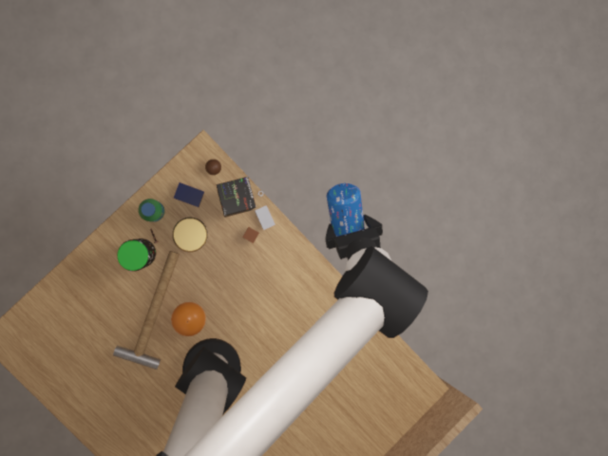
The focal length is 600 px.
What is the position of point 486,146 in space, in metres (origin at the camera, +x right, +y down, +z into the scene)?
(0.725, -0.322, 2.389)

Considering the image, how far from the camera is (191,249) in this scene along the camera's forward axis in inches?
56.27

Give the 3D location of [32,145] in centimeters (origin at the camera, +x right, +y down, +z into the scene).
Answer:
(-99.2, -30.0, 215.7)

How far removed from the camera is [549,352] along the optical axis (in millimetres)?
2420

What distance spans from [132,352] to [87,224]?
908 mm

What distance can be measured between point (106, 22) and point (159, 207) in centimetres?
115.9

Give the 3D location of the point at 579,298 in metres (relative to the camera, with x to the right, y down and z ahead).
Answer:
(1.108, 0.286, 2.438)

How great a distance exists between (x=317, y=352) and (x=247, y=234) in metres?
0.585

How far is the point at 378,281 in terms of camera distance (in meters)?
0.961

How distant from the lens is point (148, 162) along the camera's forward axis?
221.2 centimetres

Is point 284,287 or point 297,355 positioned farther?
point 284,287

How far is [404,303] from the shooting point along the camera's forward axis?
3.171 ft

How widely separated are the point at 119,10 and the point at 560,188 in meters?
1.848

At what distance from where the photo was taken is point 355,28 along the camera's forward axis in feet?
7.611

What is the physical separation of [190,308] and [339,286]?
0.507 m

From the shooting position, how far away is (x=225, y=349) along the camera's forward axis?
1439 mm

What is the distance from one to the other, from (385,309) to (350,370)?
0.596 m

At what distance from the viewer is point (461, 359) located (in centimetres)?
237.0

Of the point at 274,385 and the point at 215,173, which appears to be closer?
the point at 274,385

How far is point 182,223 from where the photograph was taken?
142.7cm
